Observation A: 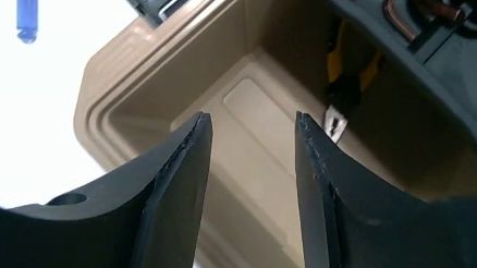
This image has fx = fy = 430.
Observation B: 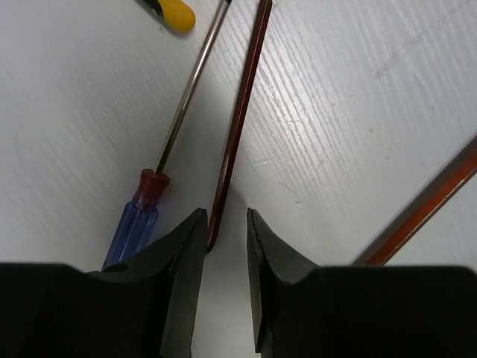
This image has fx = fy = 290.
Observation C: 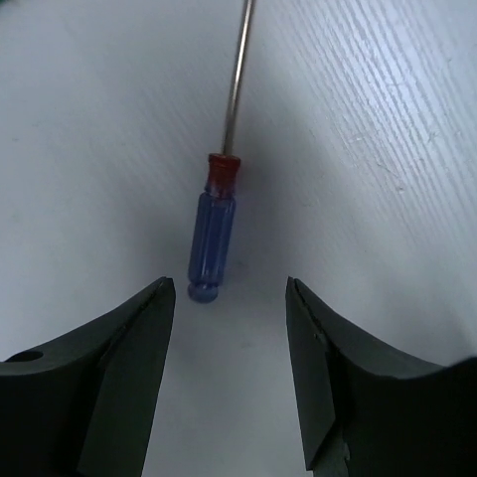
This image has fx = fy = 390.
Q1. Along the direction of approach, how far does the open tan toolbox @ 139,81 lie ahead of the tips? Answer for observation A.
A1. Around 67mm forward.

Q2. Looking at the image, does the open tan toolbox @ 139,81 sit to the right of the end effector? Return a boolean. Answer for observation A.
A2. False

